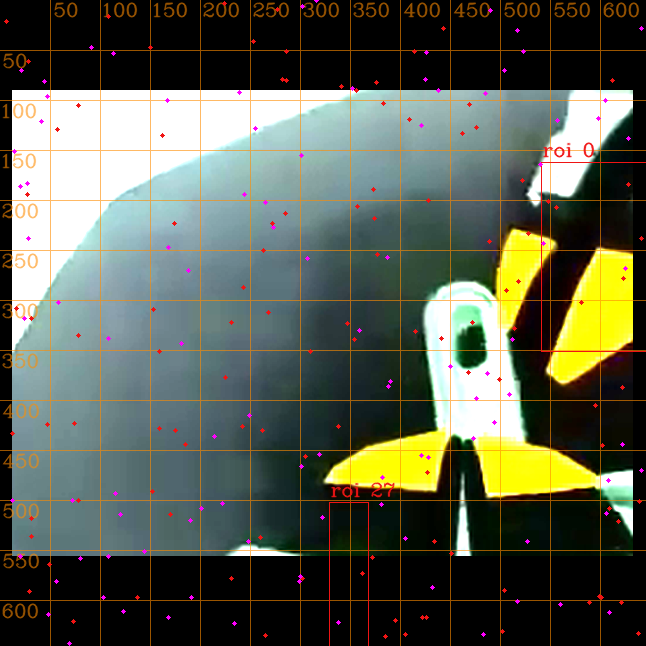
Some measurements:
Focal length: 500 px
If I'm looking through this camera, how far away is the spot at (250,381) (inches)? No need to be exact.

11 inches

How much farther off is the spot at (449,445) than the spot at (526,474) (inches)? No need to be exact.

1 inch

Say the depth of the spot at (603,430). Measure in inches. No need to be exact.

7 inches

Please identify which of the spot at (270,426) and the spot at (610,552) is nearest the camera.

the spot at (610,552)

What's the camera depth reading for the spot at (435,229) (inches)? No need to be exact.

11 inches

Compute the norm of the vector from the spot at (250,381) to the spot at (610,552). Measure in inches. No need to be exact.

9 inches

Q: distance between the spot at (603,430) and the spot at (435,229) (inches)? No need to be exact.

6 inches

